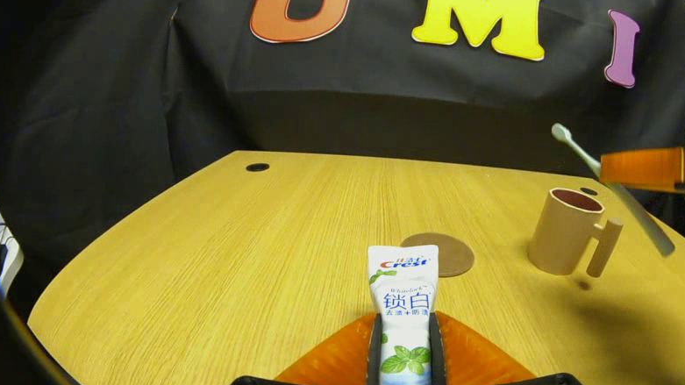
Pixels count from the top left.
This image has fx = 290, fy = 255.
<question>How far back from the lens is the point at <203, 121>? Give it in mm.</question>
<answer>About 702 mm from the camera.</answer>
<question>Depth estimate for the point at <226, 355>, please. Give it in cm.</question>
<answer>Looks like 18.5 cm.</answer>
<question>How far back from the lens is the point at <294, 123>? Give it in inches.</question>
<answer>It's roughly 27.2 in from the lens.</answer>
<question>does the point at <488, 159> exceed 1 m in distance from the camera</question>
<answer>Nope</answer>
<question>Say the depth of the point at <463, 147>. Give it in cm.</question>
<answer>I'd estimate 65.4 cm.</answer>
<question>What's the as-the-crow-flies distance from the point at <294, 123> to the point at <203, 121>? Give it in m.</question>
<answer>Around 0.273 m.</answer>
